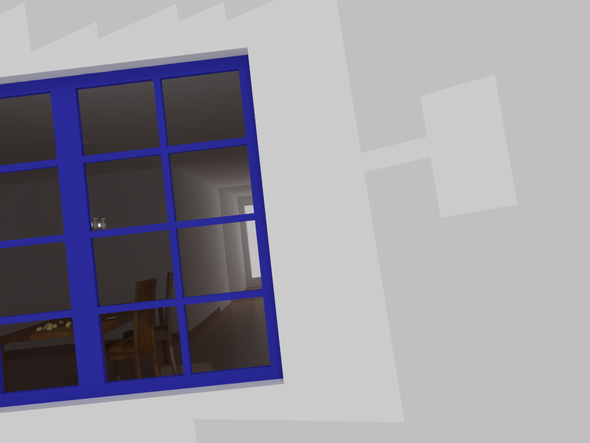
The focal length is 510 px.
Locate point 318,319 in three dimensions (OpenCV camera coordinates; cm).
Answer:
(10, 41, 214)

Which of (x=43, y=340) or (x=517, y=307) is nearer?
(x=517, y=307)

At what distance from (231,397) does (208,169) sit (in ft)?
20.6

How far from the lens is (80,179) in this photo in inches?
89.5

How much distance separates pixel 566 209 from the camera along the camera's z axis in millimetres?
2123

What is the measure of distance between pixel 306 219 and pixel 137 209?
5775 mm

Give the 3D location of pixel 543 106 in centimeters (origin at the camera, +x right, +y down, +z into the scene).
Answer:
(104, -48, 213)

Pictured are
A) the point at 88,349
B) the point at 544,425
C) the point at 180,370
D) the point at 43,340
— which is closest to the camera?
the point at 544,425

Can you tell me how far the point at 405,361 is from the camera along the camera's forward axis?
213 cm

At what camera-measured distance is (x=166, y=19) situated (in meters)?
2.19

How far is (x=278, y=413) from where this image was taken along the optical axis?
84.3 inches

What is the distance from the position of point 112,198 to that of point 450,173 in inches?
246

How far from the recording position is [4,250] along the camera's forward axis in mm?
7474

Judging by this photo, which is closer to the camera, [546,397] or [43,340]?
[546,397]

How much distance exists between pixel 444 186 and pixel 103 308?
5.15 ft

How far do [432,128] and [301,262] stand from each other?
0.79m

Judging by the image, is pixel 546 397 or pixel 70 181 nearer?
pixel 546 397

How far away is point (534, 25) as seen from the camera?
2143 mm

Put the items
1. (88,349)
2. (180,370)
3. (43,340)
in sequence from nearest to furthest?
(88,349) → (180,370) → (43,340)

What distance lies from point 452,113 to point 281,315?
111 cm

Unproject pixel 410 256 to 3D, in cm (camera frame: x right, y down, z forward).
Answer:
(48, 15, 214)

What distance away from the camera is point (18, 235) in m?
7.48

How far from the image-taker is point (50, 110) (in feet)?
13.1
